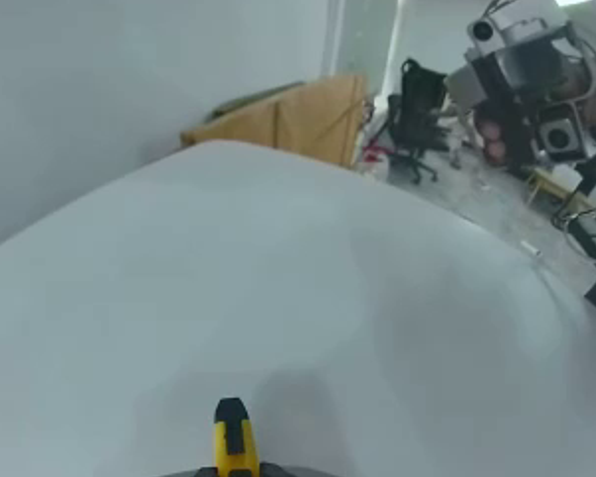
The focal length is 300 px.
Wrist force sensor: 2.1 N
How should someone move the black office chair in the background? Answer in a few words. Roll it gently on its wheels.
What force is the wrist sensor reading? The wrist force sensor reads 2.1 N.
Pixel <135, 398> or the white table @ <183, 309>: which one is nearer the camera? Pixel <135, 398>.
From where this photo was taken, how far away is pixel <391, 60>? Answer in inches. About 175.0 inches.
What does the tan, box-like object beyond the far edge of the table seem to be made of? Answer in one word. Cardboard
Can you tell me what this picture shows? A bare white surface fills most of the view, with a yellow and black gripper tip at the bottom edge and a tan box-like object, a black office chair and some robotic equipment in the background.
